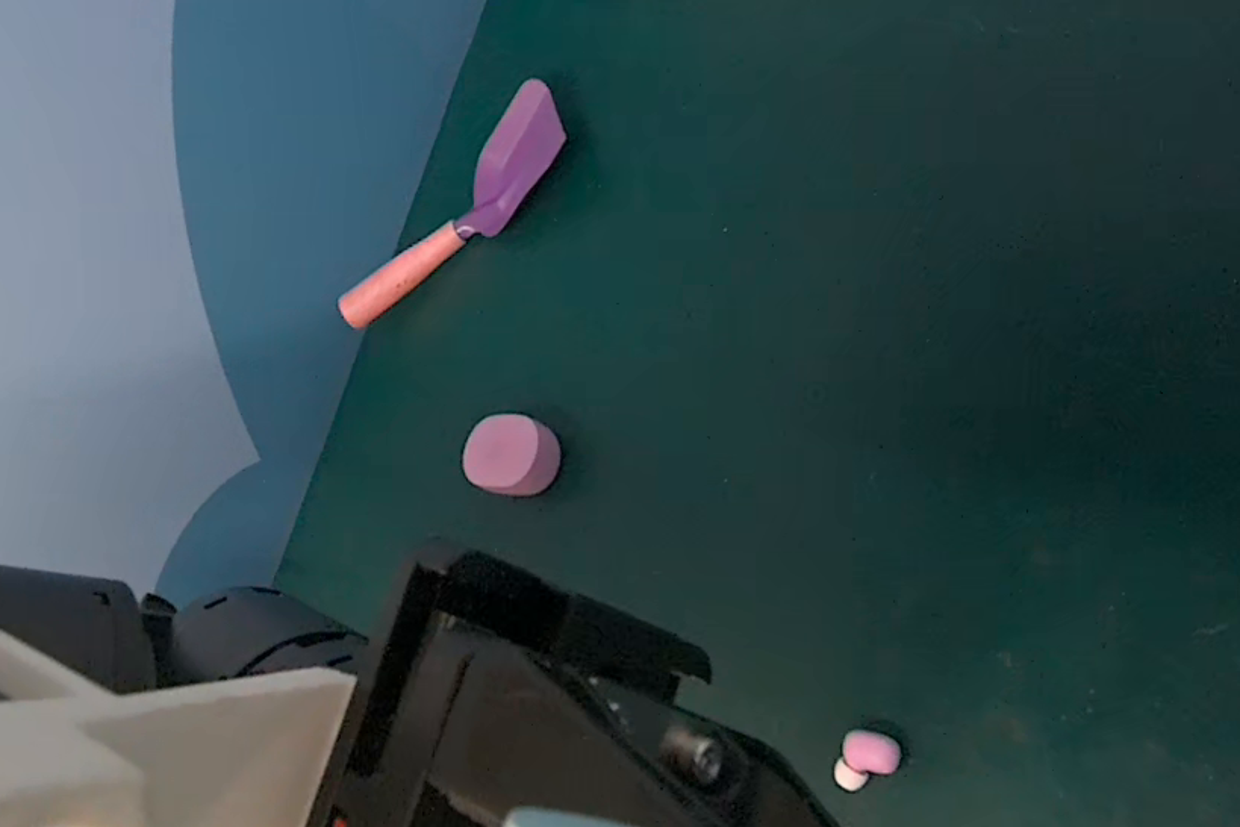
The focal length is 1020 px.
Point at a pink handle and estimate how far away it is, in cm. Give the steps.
Pixel: (409, 268)
Opposite edges: (344, 319), (458, 228)
Size in the image = √((458 − 344)² + (319 − 228)²) = 146 px
True size ≈ 9.8 cm
Depth = focal length × true size ÷ size in the image = 1020 × 9.8 ÷ 146 = 68.5 cm
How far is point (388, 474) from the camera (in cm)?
68.8
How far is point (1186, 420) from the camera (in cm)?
36.1
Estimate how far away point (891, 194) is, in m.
0.468
